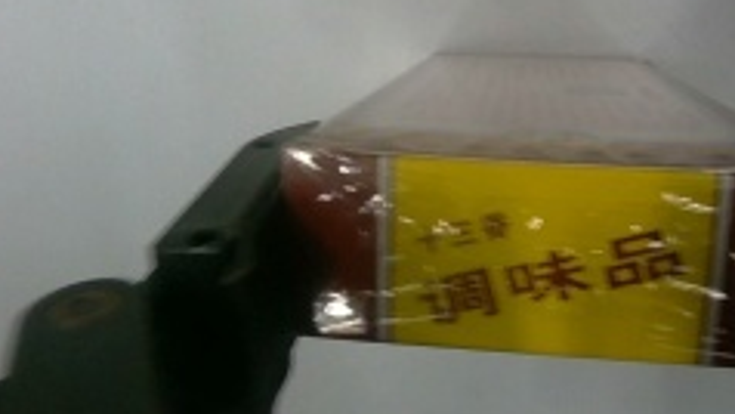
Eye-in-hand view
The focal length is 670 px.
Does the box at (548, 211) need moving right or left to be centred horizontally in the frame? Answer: Left
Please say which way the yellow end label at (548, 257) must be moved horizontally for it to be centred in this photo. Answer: Left
